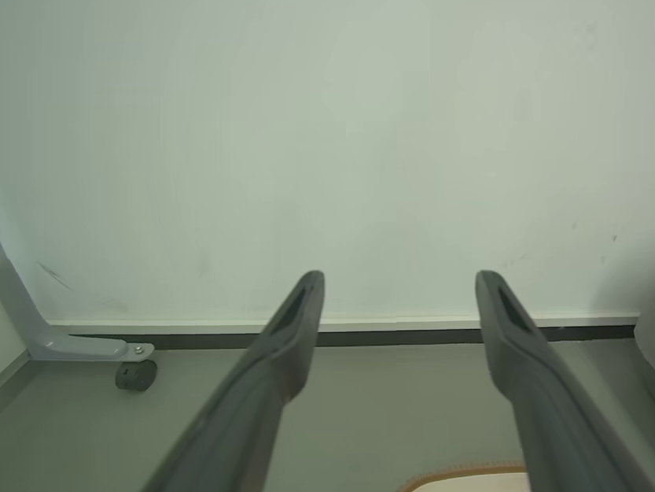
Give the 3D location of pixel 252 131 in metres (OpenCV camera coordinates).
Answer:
(-0.107, -0.170, 0.608)

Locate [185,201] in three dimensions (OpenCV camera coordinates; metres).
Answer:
(-0.222, -0.071, 0.666)

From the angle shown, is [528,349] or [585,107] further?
[585,107]

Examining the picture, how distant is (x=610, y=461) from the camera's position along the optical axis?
0.06 m

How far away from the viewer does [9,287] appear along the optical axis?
659 mm

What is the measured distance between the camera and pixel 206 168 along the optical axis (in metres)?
0.64

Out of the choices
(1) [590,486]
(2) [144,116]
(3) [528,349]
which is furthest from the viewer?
(2) [144,116]

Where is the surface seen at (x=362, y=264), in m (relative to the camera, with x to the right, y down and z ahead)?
(0.066, 0.034, 0.698)

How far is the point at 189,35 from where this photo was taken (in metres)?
0.56

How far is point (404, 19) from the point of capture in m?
0.52

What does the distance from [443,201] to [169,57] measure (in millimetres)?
449

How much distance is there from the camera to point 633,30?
0.49m

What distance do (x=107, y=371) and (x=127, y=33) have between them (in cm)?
56.7

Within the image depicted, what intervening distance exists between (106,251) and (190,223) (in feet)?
0.52

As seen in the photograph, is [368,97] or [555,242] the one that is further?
[555,242]

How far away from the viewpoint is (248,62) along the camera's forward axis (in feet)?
1.86

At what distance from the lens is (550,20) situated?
499 millimetres

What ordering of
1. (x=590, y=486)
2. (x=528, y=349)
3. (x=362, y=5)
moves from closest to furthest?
(x=590, y=486), (x=528, y=349), (x=362, y=5)

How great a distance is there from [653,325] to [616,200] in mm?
226

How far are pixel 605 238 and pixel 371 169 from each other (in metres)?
0.46

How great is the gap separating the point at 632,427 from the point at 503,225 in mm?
420

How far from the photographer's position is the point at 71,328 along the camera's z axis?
0.78m

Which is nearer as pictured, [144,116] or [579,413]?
[579,413]
